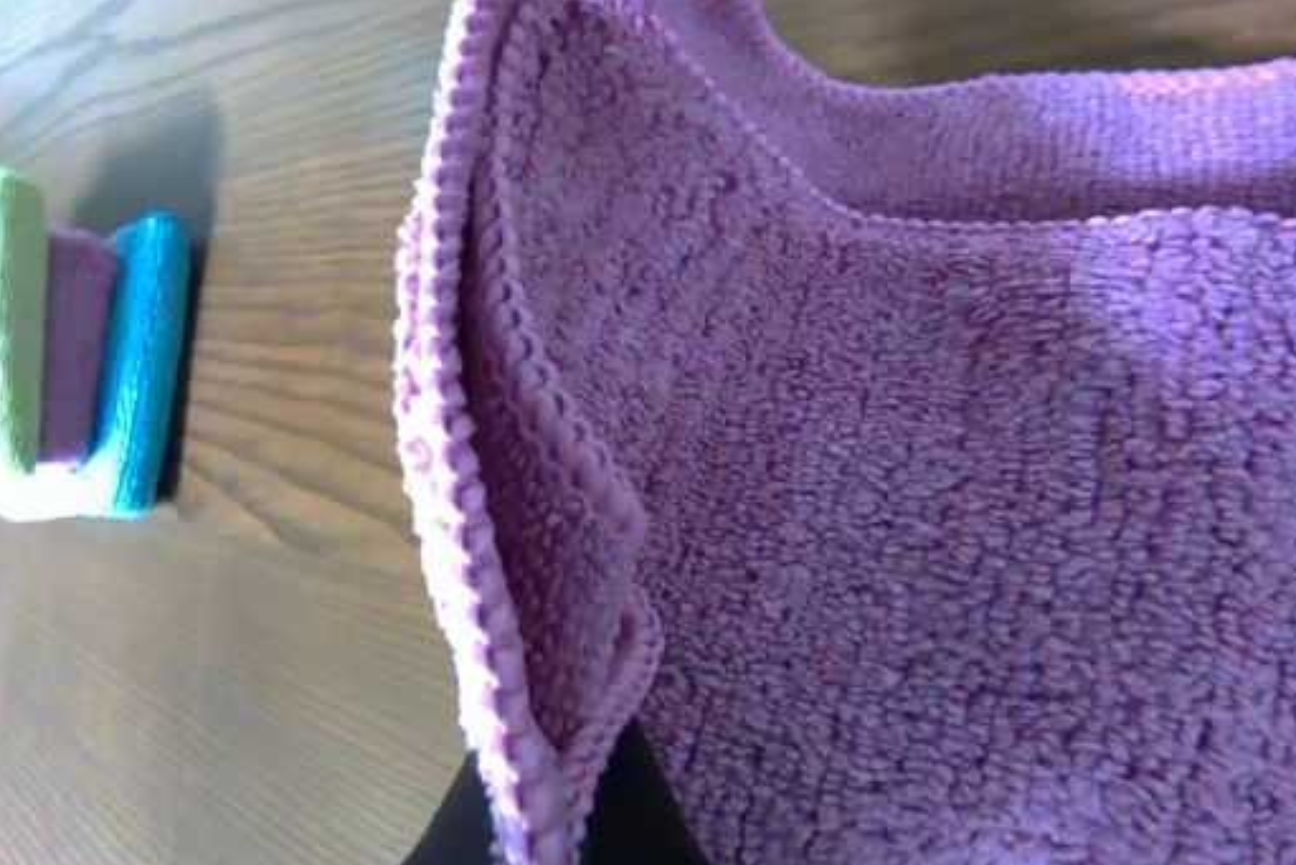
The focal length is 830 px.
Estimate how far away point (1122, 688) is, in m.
0.107
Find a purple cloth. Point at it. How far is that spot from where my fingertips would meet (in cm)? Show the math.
Where the fingertips would meet: at (553, 750), depth ≈ 9.5 cm
Purple cloth: at (82, 252), depth ≈ 32.7 cm
Forward = object depth − fingertip depth = 32.7 − 9.5 = 23.2 cm
Right of the fingertips ≈ -18.9 cm
Down from the fingertips ≈ -11.3 cm
Distance = √(forward² + right² + down²) = √(23.2² + (-18.9)² + (-11.3)²) = 32.0 cm
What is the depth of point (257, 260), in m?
0.317
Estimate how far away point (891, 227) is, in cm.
13.7
